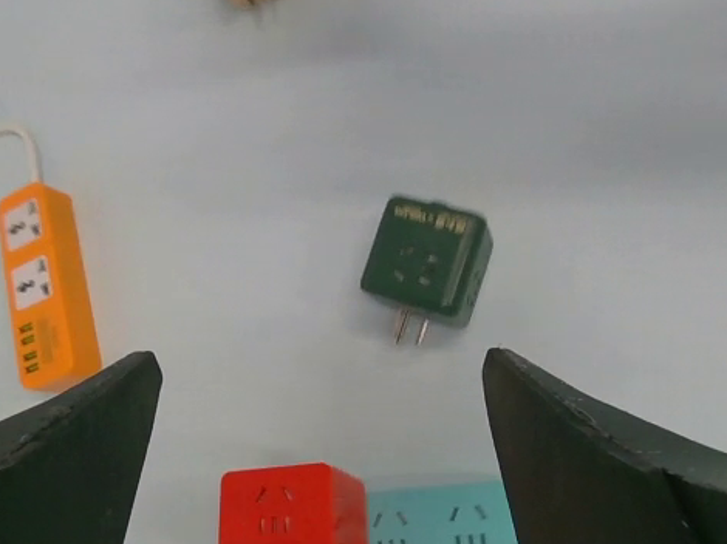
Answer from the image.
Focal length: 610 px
- On which side of the teal triangular socket block at [441, 540] does the gripper appear in the picture, right or left?
= left
- If we want the gripper farther from the red socket cube at [294, 523], do we nudge it right or left?
= right
